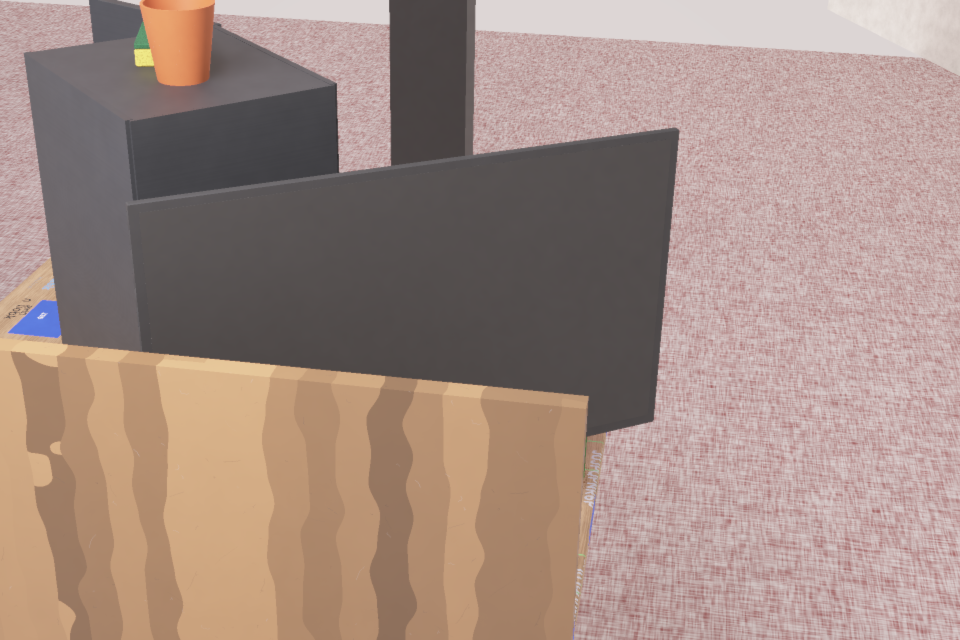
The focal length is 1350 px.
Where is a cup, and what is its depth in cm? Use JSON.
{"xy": [179, 39], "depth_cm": 135.7}
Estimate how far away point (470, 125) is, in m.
3.696
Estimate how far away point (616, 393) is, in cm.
148.2
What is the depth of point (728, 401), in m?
3.147
